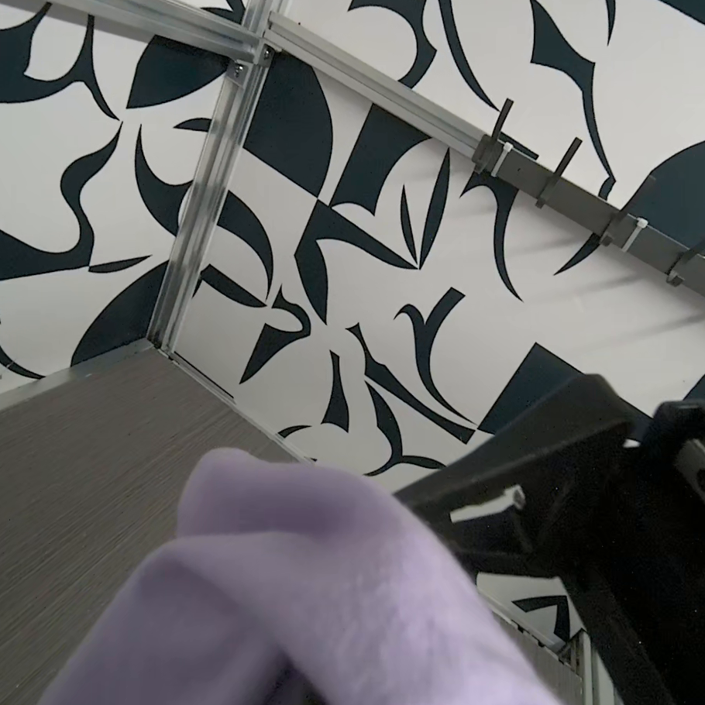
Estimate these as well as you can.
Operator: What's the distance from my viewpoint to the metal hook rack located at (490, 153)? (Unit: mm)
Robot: Somewhere near 561 mm.
